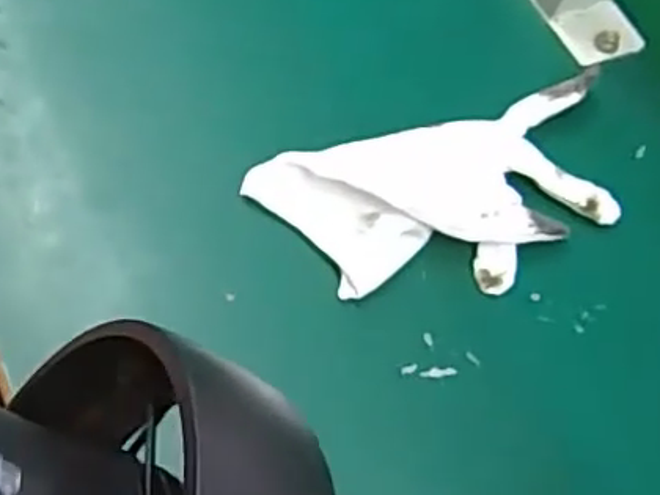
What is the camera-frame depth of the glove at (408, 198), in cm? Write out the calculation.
Opposite edges: (239, 191), (586, 96)
True size across the view ≈ 15.8 cm
Apparent size = √((586 − 239)² + (191 − 96)²) = 360 px
Focal length ≈ 900 px
Depth = focal length × true size ÷ apparent size = 900 × 15.8 ÷ 360 = 39.5 cm
